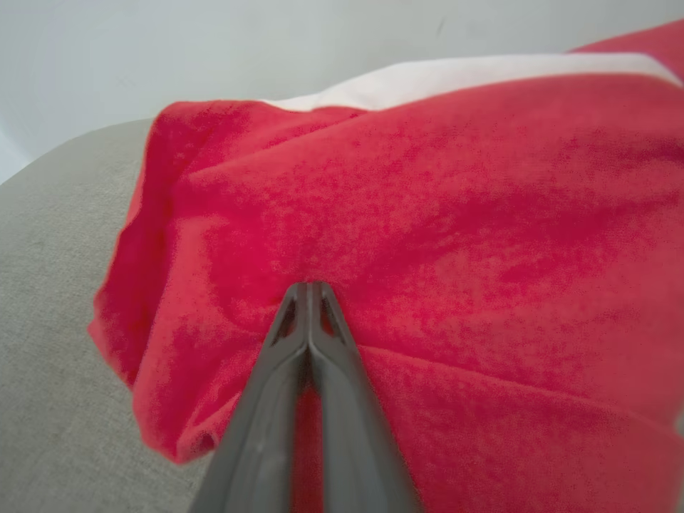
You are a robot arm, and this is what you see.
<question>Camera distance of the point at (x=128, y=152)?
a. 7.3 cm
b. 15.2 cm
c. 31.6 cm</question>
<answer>c.</answer>
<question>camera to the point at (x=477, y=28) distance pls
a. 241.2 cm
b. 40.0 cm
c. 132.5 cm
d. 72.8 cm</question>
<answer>b.</answer>
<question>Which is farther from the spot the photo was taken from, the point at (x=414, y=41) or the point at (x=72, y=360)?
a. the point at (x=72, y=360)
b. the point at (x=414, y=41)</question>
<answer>b.</answer>
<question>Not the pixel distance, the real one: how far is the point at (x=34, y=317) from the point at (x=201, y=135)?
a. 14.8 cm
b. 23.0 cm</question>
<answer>a.</answer>
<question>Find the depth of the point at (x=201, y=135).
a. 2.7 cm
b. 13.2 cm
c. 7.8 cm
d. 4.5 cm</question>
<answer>b.</answer>
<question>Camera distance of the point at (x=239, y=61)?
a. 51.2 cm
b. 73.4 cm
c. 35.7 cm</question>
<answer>a.</answer>
